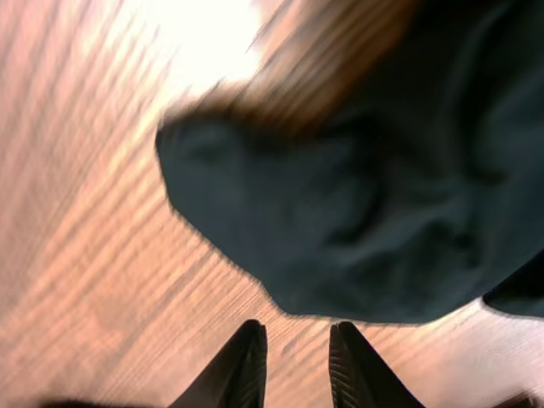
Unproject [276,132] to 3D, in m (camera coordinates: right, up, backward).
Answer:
(0.003, 0.035, -0.188)

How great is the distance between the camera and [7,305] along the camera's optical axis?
0.878 ft

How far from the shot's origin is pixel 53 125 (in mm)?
192

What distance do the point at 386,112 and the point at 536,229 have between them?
0.086 meters

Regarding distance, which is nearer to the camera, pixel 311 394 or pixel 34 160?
pixel 34 160

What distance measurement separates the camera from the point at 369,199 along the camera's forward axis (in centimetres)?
17.1

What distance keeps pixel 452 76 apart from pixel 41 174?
0.200 m

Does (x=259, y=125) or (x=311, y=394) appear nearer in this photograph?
(x=259, y=125)

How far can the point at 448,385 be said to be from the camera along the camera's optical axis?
0.307 m

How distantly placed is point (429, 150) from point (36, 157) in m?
0.188

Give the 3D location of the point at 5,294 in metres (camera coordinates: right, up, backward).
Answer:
(-0.171, -0.058, -0.261)

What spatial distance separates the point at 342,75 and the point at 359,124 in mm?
25

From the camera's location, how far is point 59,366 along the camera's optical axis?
0.305 m

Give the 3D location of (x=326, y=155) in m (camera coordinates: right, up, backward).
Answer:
(0.024, 0.021, -0.169)

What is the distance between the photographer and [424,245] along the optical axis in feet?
0.583

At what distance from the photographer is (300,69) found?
17.1cm

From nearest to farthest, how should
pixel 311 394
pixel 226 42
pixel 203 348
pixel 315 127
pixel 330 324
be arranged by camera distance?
pixel 226 42 → pixel 315 127 → pixel 330 324 → pixel 203 348 → pixel 311 394

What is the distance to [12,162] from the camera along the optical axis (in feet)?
0.671

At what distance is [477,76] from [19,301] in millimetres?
293

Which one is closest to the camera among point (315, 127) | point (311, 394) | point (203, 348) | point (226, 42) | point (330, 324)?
point (226, 42)

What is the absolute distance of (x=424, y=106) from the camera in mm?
145

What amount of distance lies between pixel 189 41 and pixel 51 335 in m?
0.233

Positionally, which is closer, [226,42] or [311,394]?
[226,42]
